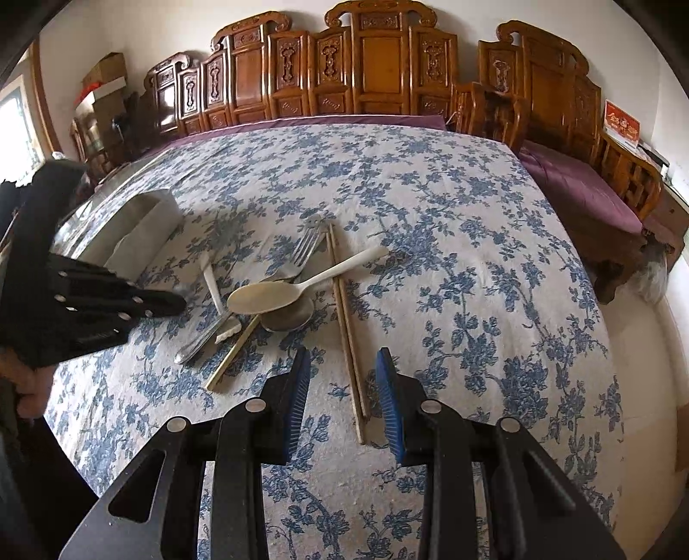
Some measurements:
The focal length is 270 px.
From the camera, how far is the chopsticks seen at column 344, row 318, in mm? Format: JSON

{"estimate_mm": 209}

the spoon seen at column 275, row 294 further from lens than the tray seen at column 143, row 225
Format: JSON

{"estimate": false}

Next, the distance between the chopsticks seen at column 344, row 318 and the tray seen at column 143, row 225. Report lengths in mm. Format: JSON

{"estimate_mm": 281}

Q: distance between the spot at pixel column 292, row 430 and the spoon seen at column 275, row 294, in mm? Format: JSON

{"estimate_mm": 152}

